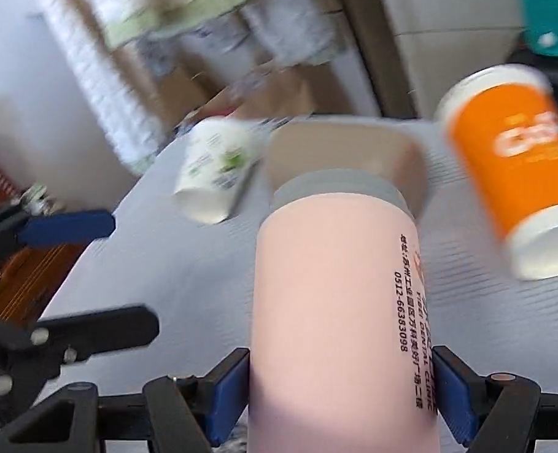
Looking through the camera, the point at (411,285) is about 13.0 cm away.
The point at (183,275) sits 39.4 cm from the camera.
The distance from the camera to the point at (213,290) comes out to 36.8 cm.
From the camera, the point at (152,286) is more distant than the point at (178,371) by 7.8 cm.
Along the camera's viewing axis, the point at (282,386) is 11.5 cm out.
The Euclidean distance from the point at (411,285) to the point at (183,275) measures 29.2 cm.
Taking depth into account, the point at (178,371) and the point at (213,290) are 7.4 cm apart.
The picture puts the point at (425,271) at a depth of 29.5 cm.
